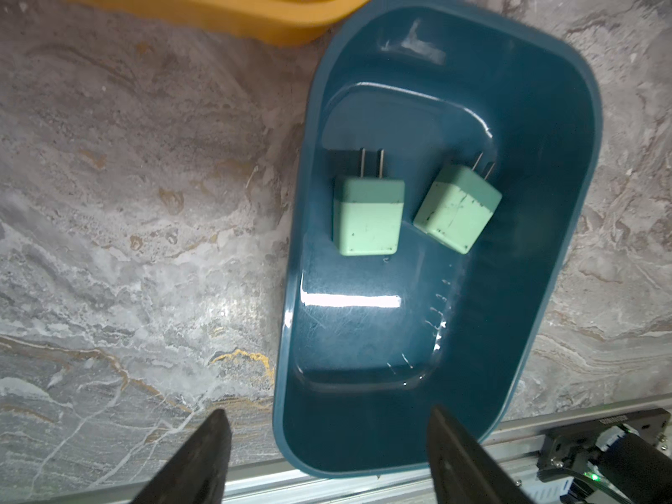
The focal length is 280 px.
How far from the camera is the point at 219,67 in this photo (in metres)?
0.157

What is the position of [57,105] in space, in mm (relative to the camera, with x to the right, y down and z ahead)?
(-145, -71, 144)

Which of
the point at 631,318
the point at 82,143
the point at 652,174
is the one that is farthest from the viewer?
the point at 631,318

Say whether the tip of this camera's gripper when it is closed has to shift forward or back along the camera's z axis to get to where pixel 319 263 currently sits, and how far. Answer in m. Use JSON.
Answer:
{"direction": "forward", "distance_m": 0.108}

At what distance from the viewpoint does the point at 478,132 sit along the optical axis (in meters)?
0.202

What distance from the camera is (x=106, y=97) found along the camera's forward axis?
148mm

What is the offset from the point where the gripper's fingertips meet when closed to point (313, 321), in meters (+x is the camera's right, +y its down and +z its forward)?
(-0.015, -0.002, 0.119)

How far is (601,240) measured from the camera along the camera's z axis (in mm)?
268

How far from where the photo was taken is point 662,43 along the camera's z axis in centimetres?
22.6

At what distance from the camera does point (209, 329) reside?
0.642 ft

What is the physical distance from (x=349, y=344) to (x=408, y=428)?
0.070m

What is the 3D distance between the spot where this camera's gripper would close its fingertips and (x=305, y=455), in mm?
100

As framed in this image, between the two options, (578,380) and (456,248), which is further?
(578,380)

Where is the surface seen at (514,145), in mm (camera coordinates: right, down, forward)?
(121, -67, 195)

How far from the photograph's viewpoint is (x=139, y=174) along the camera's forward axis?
0.161 m

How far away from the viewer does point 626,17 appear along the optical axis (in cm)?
21.2

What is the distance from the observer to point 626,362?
0.331m

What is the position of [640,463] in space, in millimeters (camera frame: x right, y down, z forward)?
(337, 219, 317)

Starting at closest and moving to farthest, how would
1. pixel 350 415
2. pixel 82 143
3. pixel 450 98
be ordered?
1. pixel 82 143
2. pixel 450 98
3. pixel 350 415

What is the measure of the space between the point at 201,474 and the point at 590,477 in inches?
19.76

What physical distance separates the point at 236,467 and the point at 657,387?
19.93 inches

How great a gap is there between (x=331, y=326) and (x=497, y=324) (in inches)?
4.72

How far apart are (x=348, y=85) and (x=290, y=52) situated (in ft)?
0.124

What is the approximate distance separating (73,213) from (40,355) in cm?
9.1

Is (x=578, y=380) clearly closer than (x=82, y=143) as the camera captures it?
No

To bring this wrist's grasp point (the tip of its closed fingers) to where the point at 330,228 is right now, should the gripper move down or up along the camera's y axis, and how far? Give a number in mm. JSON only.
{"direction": "up", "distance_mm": 67}

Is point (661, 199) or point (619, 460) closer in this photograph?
point (661, 199)
